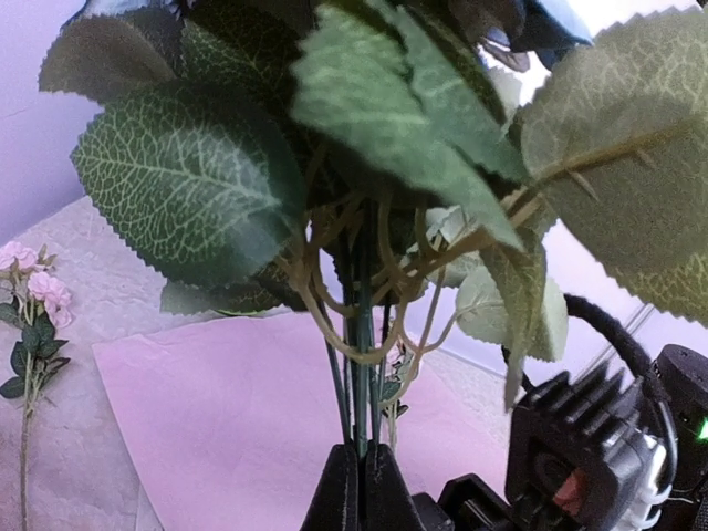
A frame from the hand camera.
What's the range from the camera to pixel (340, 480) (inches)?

Around 2.9 inches

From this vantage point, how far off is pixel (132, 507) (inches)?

Around 10.8 inches

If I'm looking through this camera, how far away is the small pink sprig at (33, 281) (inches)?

Around 13.6 inches

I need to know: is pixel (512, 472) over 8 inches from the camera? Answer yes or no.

No

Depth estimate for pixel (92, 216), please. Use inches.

Around 22.1 inches

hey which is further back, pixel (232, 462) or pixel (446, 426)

Pixel (446, 426)

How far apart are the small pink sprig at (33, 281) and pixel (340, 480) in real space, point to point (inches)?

Around 18.1 inches

